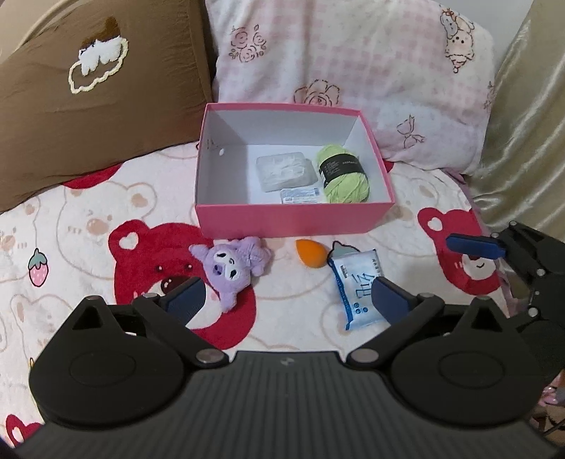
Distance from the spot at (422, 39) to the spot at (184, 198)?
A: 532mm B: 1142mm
A

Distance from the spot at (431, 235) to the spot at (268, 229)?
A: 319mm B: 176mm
A

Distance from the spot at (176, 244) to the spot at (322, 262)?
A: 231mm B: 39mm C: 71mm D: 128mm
A

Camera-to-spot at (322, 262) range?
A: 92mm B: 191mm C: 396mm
C

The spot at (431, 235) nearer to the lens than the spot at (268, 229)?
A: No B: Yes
A

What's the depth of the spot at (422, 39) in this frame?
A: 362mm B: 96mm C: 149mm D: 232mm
A

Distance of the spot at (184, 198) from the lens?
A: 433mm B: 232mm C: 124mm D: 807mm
A

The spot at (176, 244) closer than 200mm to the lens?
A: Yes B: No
B

